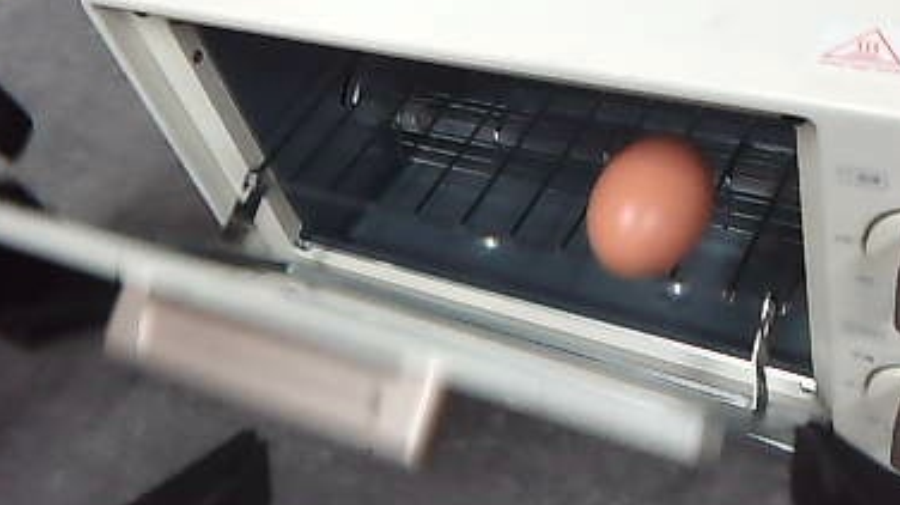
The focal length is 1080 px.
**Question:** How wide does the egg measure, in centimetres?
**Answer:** 4.6

